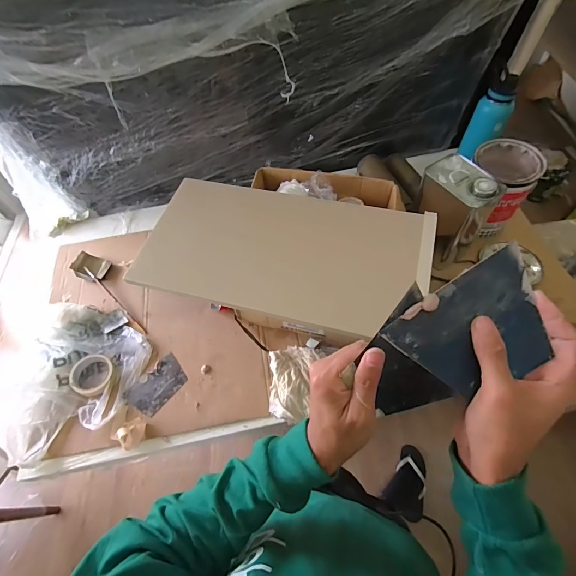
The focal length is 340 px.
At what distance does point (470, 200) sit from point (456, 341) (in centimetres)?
56.2

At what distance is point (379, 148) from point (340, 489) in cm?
95.5

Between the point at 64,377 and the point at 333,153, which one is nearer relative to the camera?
the point at 64,377

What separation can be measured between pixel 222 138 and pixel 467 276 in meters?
0.858

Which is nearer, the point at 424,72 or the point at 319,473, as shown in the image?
the point at 319,473

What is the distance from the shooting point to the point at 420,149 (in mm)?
1124

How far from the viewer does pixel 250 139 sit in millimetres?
993

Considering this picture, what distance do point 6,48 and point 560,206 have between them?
8.177ft

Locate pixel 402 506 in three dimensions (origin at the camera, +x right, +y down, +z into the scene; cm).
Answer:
(40.6, 77.2, 119.7)

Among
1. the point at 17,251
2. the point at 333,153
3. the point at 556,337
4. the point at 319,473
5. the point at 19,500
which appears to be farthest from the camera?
the point at 17,251

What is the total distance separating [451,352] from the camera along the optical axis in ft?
0.993

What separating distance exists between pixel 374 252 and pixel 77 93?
845mm

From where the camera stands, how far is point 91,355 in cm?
84.5

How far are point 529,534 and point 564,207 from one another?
2260 millimetres

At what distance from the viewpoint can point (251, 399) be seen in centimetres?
80.3

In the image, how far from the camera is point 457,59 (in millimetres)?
872

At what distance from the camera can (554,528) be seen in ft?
4.087

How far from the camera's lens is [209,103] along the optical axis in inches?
34.60

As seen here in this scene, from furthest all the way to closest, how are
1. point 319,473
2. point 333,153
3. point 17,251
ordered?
point 17,251, point 333,153, point 319,473

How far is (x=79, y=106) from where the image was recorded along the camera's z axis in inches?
33.16

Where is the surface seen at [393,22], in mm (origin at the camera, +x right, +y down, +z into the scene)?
(239, -606, 772)

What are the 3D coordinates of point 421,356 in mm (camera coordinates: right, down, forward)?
(118, 61, 300)
